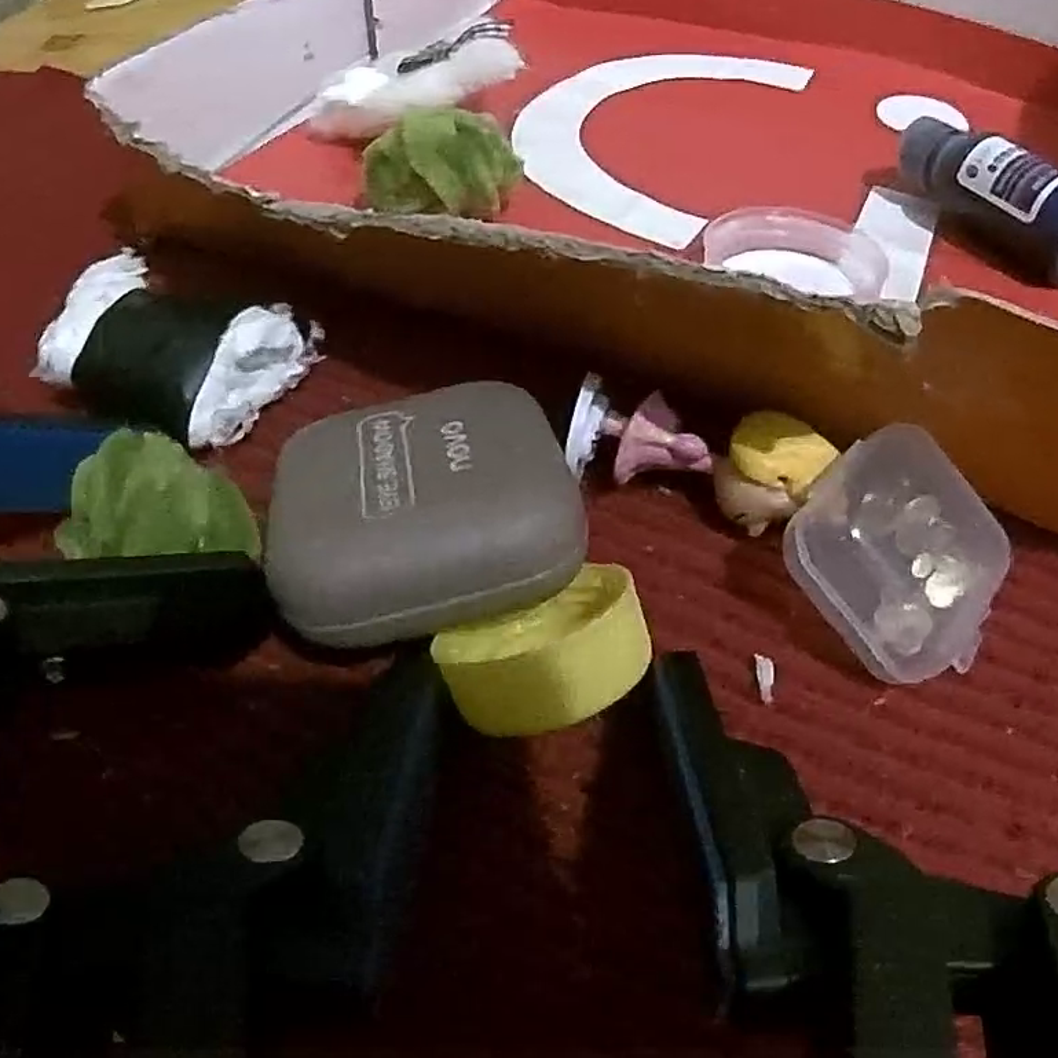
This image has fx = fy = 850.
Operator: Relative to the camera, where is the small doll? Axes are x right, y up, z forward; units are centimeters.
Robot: (3.1, 0.2, 14.4)
